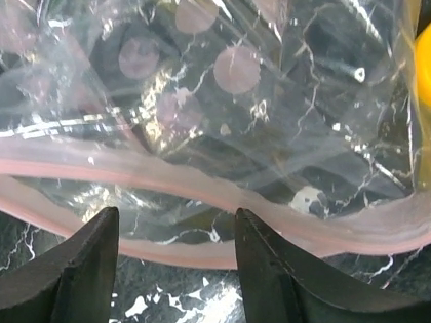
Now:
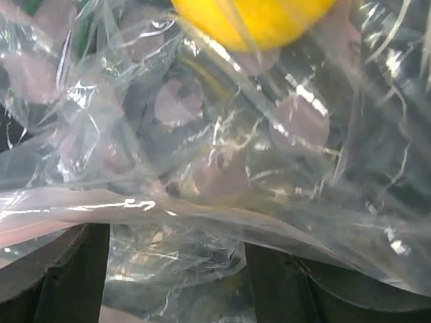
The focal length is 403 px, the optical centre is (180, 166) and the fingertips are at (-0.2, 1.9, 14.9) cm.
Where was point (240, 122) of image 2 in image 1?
[189, 75]
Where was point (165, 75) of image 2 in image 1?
[125, 37]
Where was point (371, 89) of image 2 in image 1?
[290, 43]
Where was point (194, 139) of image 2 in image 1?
[153, 89]
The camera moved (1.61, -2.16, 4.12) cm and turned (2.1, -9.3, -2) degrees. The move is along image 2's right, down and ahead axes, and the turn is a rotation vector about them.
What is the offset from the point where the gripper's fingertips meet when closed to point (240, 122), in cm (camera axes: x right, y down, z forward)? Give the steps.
In image 1: (189, 75)
Lens distortion: small
Without the rotation = (189, 75) rotated by (-2.1, 9.3, 2) degrees = (258, 90)
Disparity in y = 90 - 122 = -32 px
Pixels from centre = 90 - 166 = -76 px
Depth = (focal length · move down - pixels from centre · move ahead) / disparity = (403 · (-2.16) - (-76) · 4.12) / (-32) = (-870.48 - (-313.12)) / (-32) = -557.36 / (-32) = 17.4 cm
Right of the camera = (x - centre x) · depth / focal length = (240 - 180) · 17.4 / 403 = 2.6 cm
Down from the camera = (y - centre y) · depth / focal length = (122 - 166) · 17.4 / 403 = -1.9 cm
From the fingertips = (right, down, depth) - fingertips = (2.6, -1.9, 17.4) - (-0.2, 1.9, 14.9) = (2.8, -3.8, 2.5) cm
Would the fingertips close on that exact spot? no
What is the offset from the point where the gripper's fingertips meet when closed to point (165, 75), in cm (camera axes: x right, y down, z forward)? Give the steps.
In image 1: (125, 37)
Lens distortion: small
Without the rotation = (125, 37) rotated by (-2.1, 9.3, 2) degrees = (195, 53)
Disparity in x = 195 - 165 = 30 px
Pixels from centre = 195 - 180 = 15 px
Depth = (focal length · move right - pixels from centre · move ahead) / disparity = (403 · 1.61 - 15 · 4.12) / 30 = (648.83 - 61.8) / 30 = 587.03 / 30 = 19.6 cm
Right of the camera = (x - centre x) · depth / focal length = (165 - 180) · 19.6 / 403 = -0.7 cm
Down from the camera = (y - centre y) · depth / focal length = (75 - 166) · 19.6 / 403 = -4.4 cm
From the fingertips = (right, down, depth) - fingertips = (-0.7, -4.4, 19.6) - (-0.2, 1.9, 14.9) = (-0.5, -6.3, 4.7) cm
Would the fingertips close on that exact spot? no
